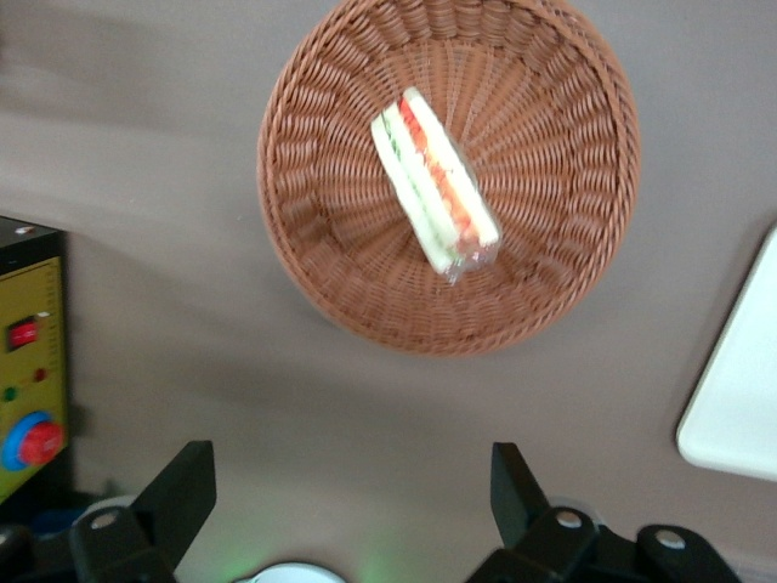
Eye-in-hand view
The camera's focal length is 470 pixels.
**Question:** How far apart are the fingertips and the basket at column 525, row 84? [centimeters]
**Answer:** ~32.4 cm

